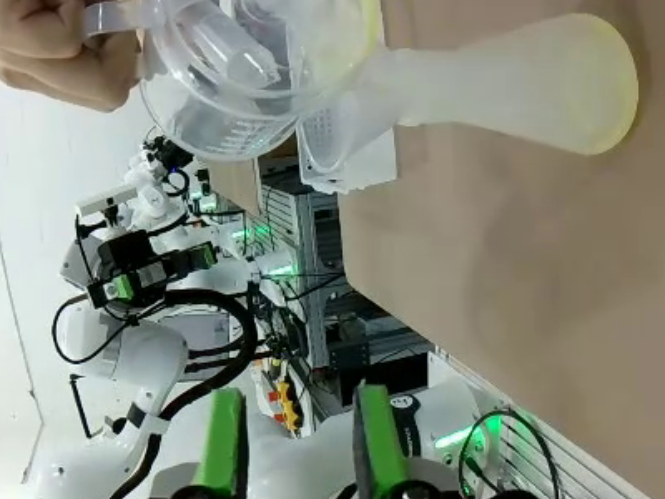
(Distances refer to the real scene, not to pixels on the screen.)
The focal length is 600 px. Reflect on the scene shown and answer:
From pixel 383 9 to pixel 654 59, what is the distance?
442mm

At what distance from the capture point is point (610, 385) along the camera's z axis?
1.455ft

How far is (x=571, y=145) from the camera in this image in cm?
39.7

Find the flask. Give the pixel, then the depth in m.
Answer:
(522, 87), 0.357 m

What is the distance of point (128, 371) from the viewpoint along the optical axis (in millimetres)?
761

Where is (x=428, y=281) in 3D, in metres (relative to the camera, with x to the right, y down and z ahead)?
(0.119, 0.040, 0.746)

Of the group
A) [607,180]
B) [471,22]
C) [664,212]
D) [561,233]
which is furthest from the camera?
[471,22]

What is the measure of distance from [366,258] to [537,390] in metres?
0.431

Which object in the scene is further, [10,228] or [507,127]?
[10,228]

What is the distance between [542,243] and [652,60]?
20.1cm

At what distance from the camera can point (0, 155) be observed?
3.609 m

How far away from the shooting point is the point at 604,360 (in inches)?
17.67

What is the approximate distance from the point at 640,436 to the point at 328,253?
1.617m

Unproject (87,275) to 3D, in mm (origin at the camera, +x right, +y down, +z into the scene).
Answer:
(-286, 29, 667)

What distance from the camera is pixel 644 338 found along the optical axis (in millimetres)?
403

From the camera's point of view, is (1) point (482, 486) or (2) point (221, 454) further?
(1) point (482, 486)

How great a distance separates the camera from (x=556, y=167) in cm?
47.7

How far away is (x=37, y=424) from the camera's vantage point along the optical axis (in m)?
3.902
